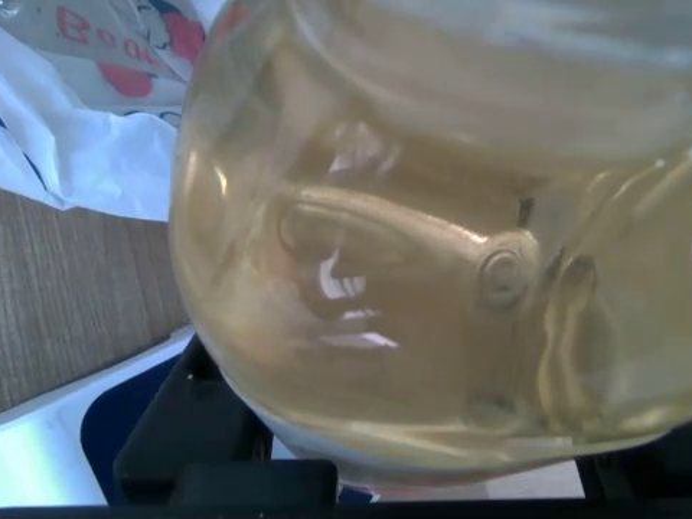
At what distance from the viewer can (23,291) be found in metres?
0.171

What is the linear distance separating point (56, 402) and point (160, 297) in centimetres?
9.6

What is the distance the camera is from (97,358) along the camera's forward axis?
186mm

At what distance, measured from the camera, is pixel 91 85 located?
21.0 centimetres

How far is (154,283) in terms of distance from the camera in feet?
0.712

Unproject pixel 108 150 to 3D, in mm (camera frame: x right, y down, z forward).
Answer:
(-64, -30, 128)

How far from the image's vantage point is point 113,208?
5.27 inches

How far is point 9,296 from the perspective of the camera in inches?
6.57

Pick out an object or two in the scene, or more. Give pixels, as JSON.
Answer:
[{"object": "bottle", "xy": [482, 274]}]

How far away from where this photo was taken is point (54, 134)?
0.121 meters

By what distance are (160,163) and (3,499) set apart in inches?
3.83

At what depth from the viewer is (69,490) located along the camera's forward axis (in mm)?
119

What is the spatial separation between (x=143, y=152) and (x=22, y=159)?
0.093ft

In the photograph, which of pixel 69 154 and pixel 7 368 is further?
pixel 7 368

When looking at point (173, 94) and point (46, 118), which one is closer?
point (46, 118)

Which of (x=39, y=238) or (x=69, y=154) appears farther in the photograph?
(x=39, y=238)

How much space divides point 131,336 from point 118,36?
0.494ft

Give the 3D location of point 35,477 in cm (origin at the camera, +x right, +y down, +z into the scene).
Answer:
(-7.7, 5.4, 11.8)
